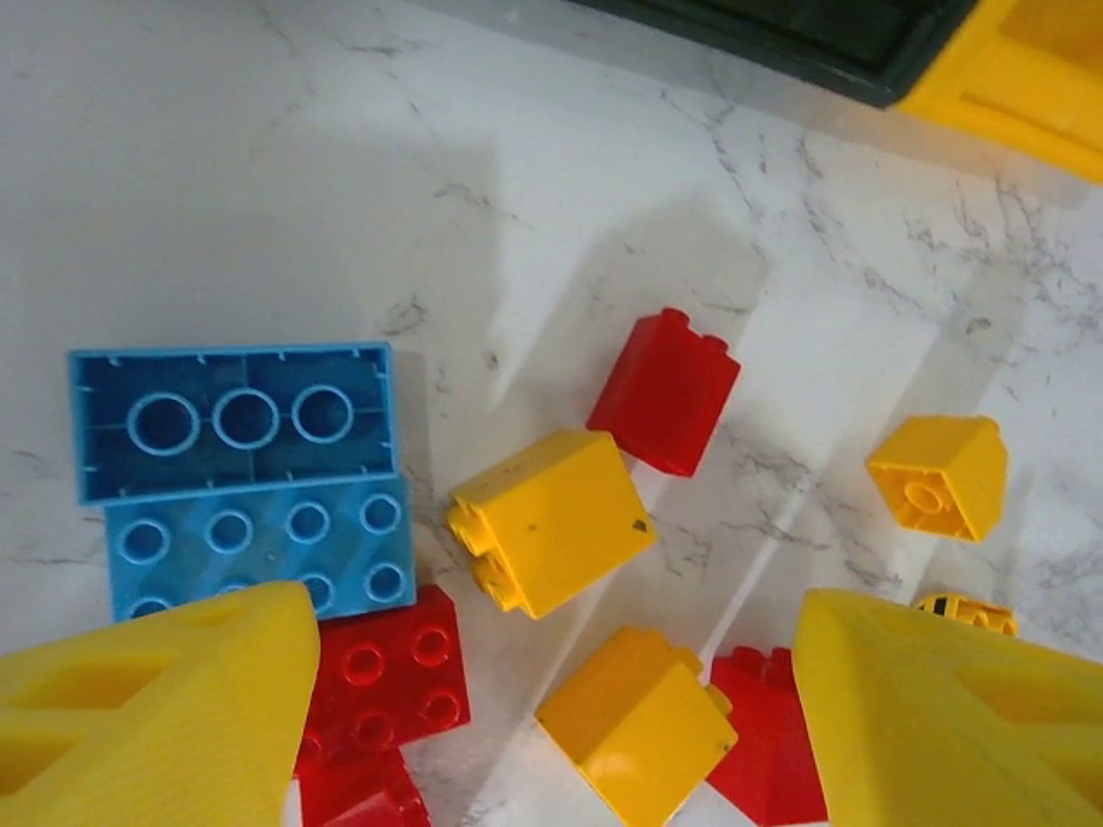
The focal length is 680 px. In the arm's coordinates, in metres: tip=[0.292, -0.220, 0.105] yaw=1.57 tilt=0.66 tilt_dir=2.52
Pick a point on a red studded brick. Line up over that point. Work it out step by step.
Red studded brick: at (388, 665)
Spot straight below the gripper: (412, 522)
Gap right in the image ≈ -0.010 m
Gap up in the image ≈ -0.030 m
Image right, in the arm's axes = (cos(yaw), sin(yaw)) = (cos(1.57), sin(1.57)) = (0.001, 1.000)
Image up, in the arm's axes = (-sin(yaw), cos(yaw)) = (-1.000, 0.001)
Move = gap right * image right + gap up * image up = -0.010 * (0.001, 1.000) + (-0.030) * (-1.000, 0.001) = (0.030, -0.010) m
Goal = tip + move = (0.292, -0.220) + (0.030, -0.010) = (0.322, -0.230) m
Distance to move = sqrt(0.030^2 + (-0.010)^2) = 0.032 m
Lined up before the move (within 0.02 m)? 0.032 >= 0.02, so no
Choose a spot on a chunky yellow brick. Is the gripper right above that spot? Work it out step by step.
Chunky yellow brick: at (548, 522)
Spot straight below the gripper: (412, 522)
Gap right in the image ≈ 0.026 m
Gap up in the image ≈ 0.003 m
Image right, in the arm's axes = (cos(yaw), sin(yaw)) = (cos(1.57), sin(1.57)) = (0.001, 1.000)
Image up, in the arm's axes = (-sin(yaw), cos(yaw)) = (-1.000, 0.001)
Move = gap right * image right + gap up * image up = 0.026 * (0.001, 1.000) + 0.003 * (-1.000, 0.001) = (-0.003, 0.026) m
Goal = tip + move = (0.292, -0.220) + (-0.003, 0.026) = (0.289, -0.194) m
Distance to move = sqrt((-0.003)^2 + 0.026^2) = 0.026 m
Lined up (within 0.02 m)? 0.026 >= 0.02, so no
